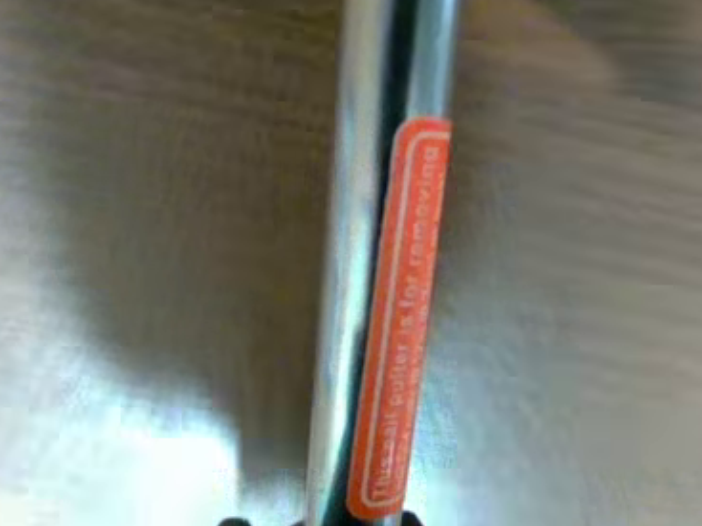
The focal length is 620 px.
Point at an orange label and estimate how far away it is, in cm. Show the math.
Location: (421, 140)
Edge pixels: (374, 516), (423, 118)
Span in pixels = √((423 - 374)² + (516 - 118)²) = 401 px
True span ≈ 4.4 cm
Distance from the camera = focal length × true span / span in pixels = 620 × 4.4 / 401 = 6.8 cm
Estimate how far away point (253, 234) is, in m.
0.088
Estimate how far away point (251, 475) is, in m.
0.108
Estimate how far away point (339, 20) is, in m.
0.075
